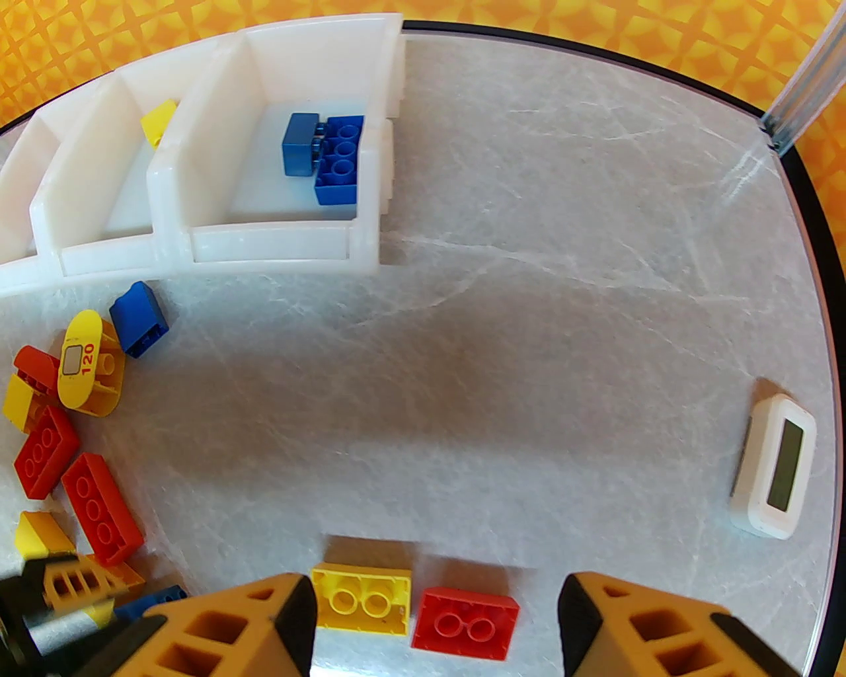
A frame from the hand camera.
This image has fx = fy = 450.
Input: If I drag the yellow lego at column 154, row 123 straight toward the red lego at column 457, row 621, which way does it move in the image, left or right?
Output: Right.
Input: From the camera's viewpoint, on which side of the yellow lego at column 154, row 123 is the red lego at column 457, row 621 located: right or left?
Output: Right.
